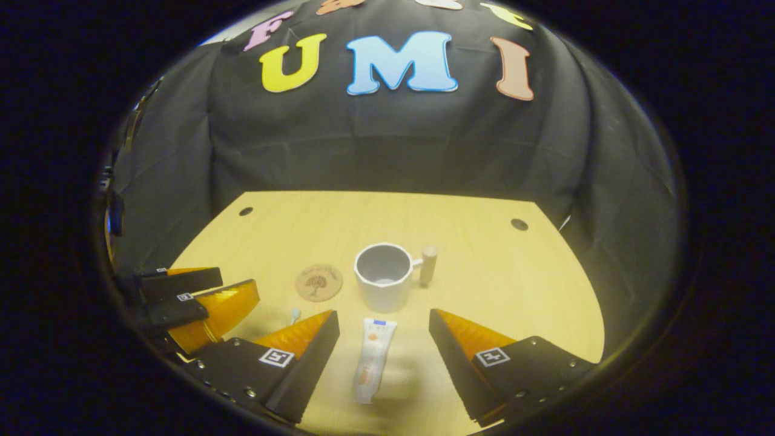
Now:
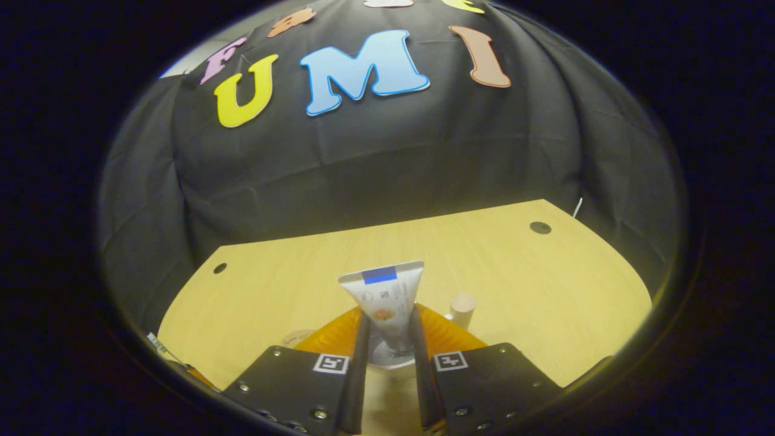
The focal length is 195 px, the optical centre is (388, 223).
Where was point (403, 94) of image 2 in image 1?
[433, 92]
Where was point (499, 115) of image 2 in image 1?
[513, 124]
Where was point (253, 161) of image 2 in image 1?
[291, 124]
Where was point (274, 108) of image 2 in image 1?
[318, 81]
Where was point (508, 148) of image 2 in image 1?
[513, 152]
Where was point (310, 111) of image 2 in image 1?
[350, 90]
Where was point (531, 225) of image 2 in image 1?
[513, 220]
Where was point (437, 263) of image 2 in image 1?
[426, 229]
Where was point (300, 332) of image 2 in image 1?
[317, 266]
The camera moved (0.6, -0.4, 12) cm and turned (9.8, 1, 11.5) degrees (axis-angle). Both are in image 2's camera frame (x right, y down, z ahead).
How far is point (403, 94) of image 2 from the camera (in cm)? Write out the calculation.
In image 1: (433, 92)
Lens distortion: too large to triangulate
Estimated depth ≈ 40.9 cm
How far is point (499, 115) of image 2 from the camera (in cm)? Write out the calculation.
In image 1: (513, 124)
Lens distortion: too large to triangulate
Estimated depth ≈ 43.2 cm
